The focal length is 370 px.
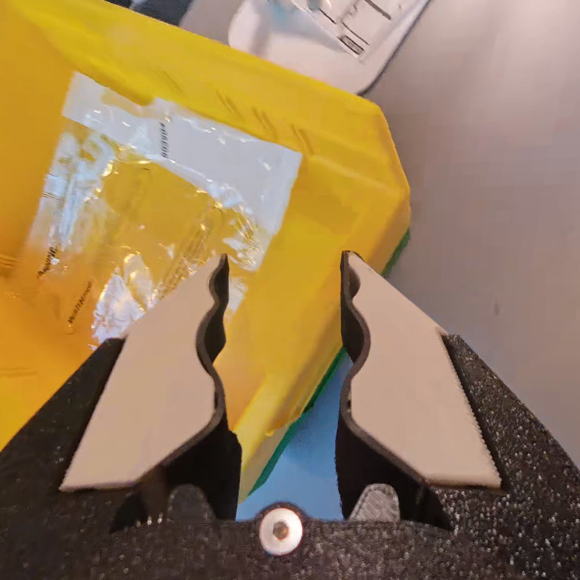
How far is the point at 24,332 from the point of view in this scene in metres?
0.266

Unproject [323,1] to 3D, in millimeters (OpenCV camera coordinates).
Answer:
(29, -245, 319)

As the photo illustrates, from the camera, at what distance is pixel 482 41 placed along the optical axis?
0.281 m

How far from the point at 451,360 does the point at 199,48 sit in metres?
0.168

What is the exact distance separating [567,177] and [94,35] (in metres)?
0.310

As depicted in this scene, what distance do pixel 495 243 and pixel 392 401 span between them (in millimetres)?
224

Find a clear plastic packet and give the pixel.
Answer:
(156, 200)

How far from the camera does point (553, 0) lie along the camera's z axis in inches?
10.49

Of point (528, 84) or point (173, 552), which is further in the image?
point (528, 84)

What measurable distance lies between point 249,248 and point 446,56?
0.723 feet

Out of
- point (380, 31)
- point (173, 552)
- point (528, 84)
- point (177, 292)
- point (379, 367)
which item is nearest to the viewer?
point (173, 552)

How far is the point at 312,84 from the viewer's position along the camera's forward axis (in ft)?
0.470

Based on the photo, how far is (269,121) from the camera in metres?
0.187

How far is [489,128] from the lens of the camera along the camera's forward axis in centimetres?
27.0

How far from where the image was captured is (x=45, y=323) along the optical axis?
290 mm

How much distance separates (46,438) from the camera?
0.068m

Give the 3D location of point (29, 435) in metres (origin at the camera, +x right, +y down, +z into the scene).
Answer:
(-0.049, 0.028, 0.069)
